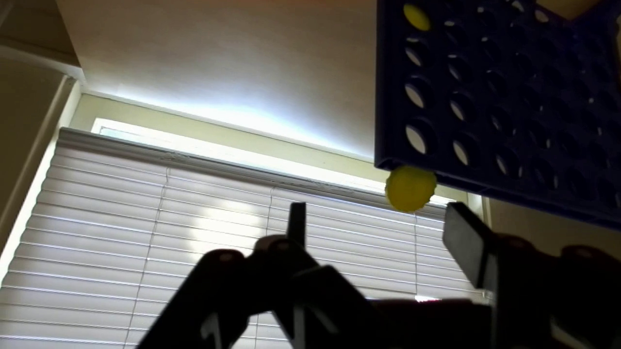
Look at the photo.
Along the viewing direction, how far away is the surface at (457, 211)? 0.151 meters
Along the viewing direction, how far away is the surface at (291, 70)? 0.505 meters
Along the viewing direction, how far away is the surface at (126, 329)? 0.530 meters
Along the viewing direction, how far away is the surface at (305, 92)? 0.555 meters
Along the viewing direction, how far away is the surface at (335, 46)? 0.453 meters
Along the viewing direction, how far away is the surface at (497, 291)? 0.091 meters
